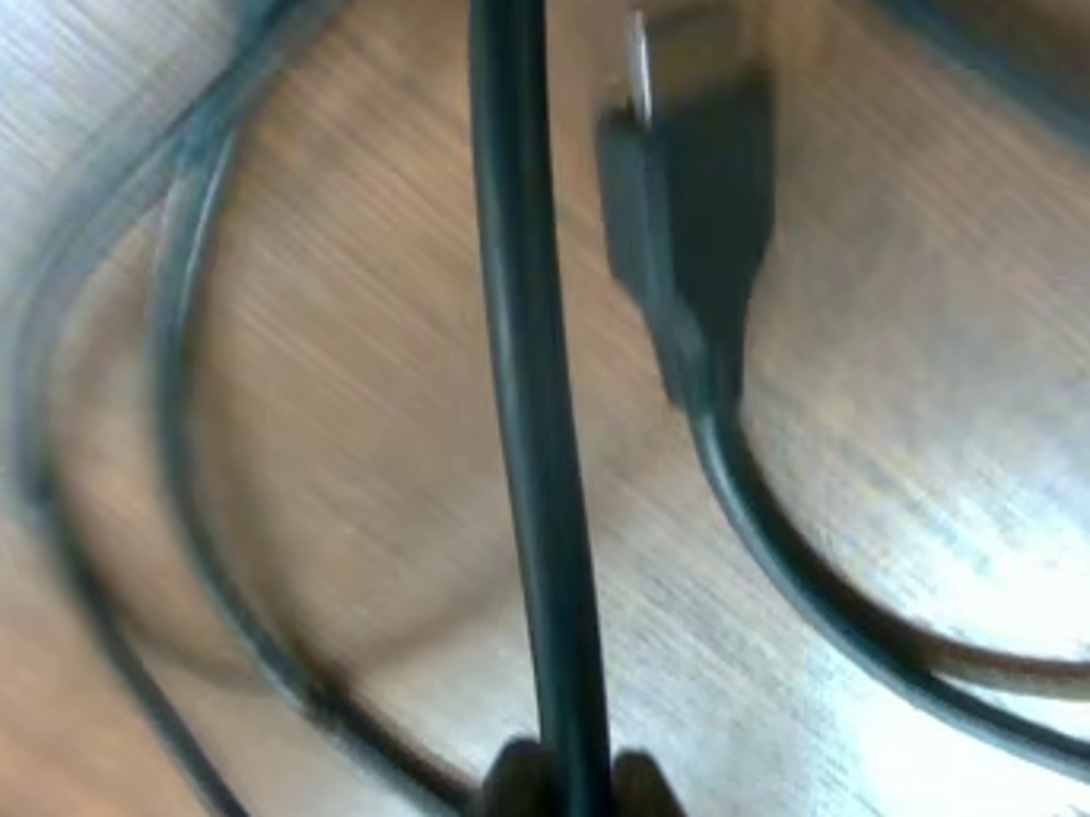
- How wide is the small plug at pixel (688, 141), so I know how far to open the claw? Answer in centimetres.
= 2.1
- the depth at the small plug at pixel (688, 141)? Answer in centimetres.
= 12.2
- What is the true length of the small plug at pixel (688, 141), not its size in pixels? Answer in centimetres.
= 5.1
